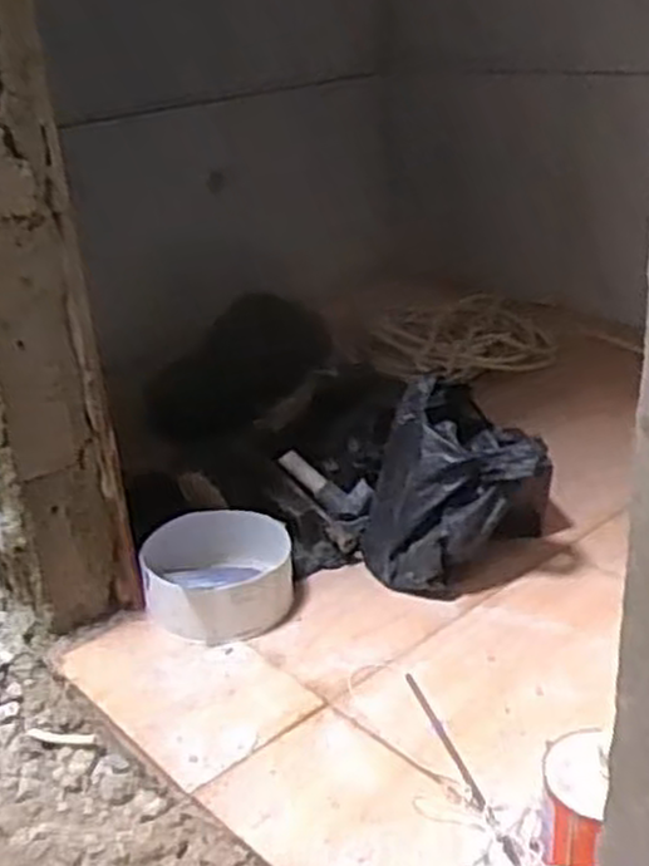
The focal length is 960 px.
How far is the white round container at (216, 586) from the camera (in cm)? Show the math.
Edge pixels: (141, 579), (293, 579)
Actual span ≈ 18.0 cm
Apparent span = 293 − 141 = 152 px
Depth = focal length × actual span ÷ apparent span = 960 × 18.0 ÷ 152 = 113.7 cm
